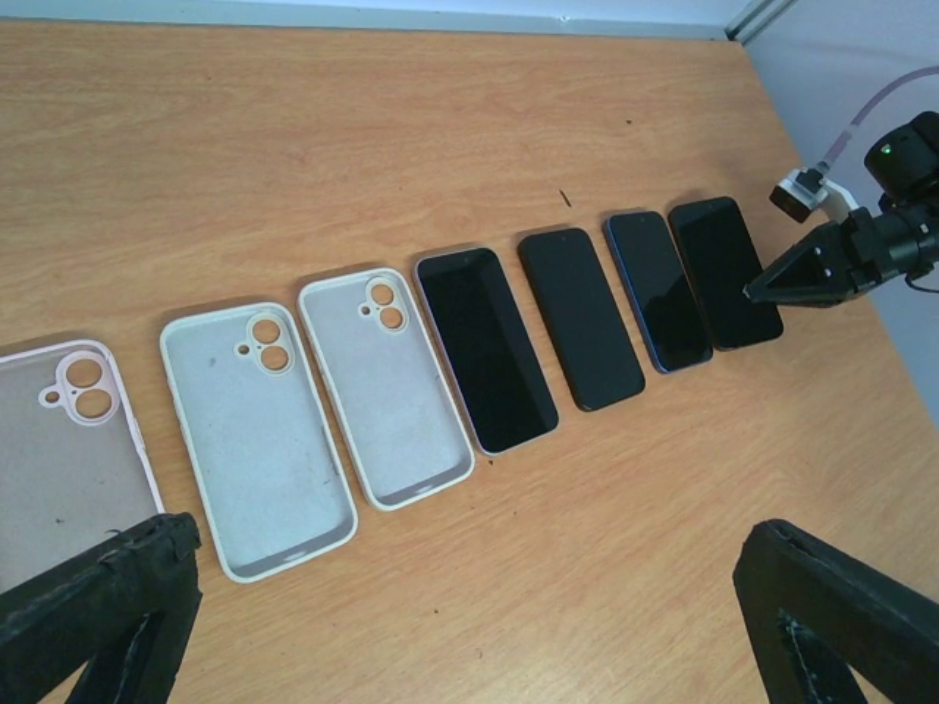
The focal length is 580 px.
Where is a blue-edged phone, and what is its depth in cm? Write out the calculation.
Position in the image: (656, 289)
Opposite edges: (629, 213), (687, 367)
Size in the image = √((687 − 629)² + (367 − 213)²) = 165 px
Actual size ≈ 14.6 cm
Depth = focal length × actual size ÷ size in the image = 580 × 14.6 ÷ 165 = 51.3 cm
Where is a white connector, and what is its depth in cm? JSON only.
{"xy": [807, 194], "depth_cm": 52.2}
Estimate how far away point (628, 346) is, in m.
0.467
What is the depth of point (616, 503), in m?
0.425
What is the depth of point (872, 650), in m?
0.064
